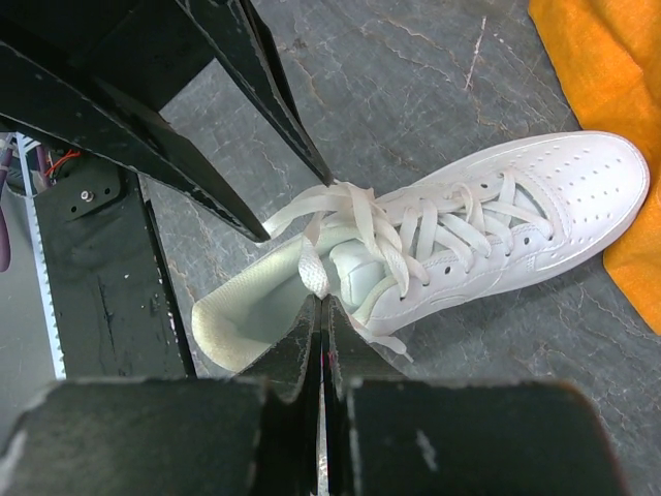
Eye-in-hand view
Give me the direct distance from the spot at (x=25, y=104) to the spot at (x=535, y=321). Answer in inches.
11.6 in

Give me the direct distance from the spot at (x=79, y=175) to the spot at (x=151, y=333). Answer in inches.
7.0 in

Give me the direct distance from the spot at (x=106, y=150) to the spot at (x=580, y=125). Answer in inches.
12.1 in

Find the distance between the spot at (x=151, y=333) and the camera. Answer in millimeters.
349 mm

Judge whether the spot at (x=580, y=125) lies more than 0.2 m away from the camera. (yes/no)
Yes

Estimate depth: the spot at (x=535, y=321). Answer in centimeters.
27.5 cm

